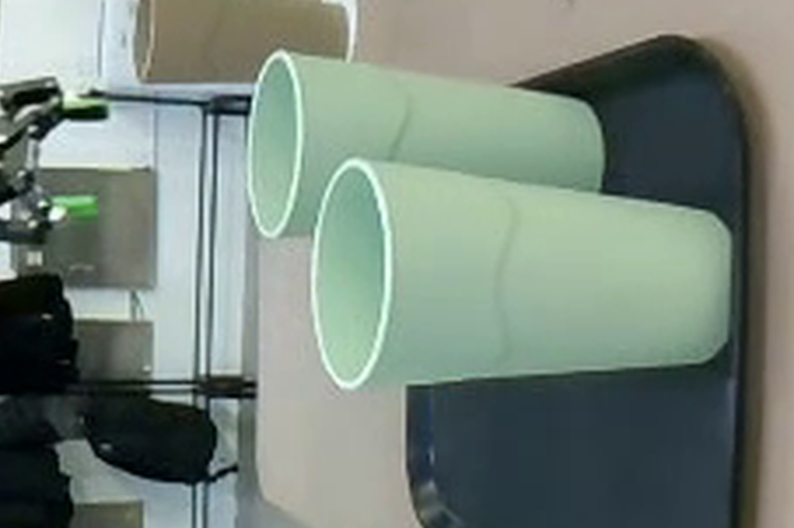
**Question:** Is the mint cup at (449, 274) more than 4 centimetres in width?
**Answer:** Yes.

**Question:** Someone wants to drag the black tray at (589, 484) to the mint cup at (449, 274). Do they drag it right or left in the picture?
**Answer:** Left.

**Question:** In this photo, would you say the mint cup at (449, 274) is down or up from the black tray at (589, 484)?
**Answer:** Up.

